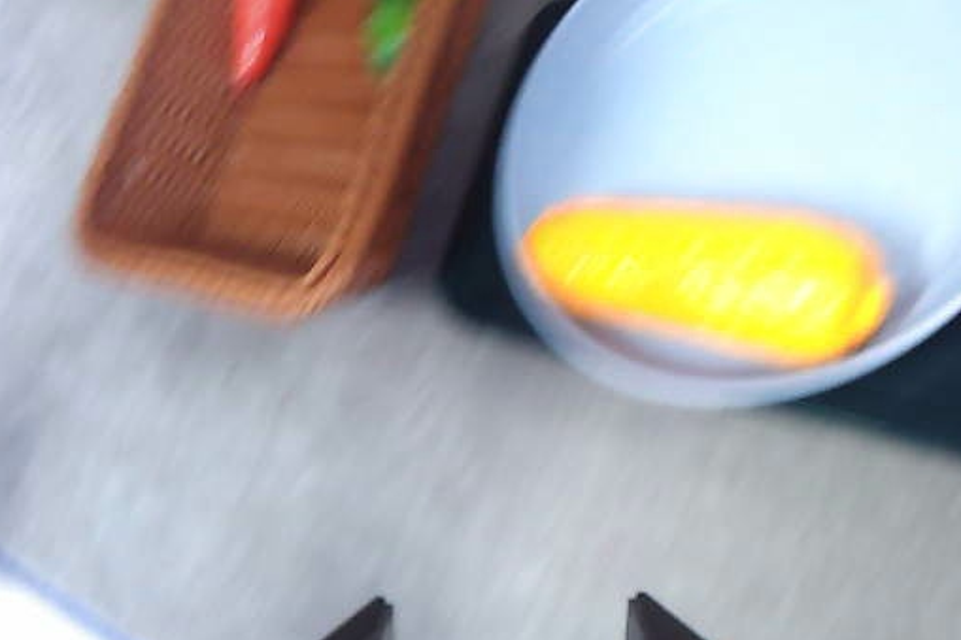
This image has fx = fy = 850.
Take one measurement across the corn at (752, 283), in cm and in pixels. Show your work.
Physical size ~ 13.5 cm
Edge pixels: (524, 260), (890, 298)
Size in pixels = sqrt((890 - 524)**2 + (298 - 260)**2) = 368 px
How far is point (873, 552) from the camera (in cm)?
28.0
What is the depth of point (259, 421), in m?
0.428
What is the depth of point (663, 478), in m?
0.321
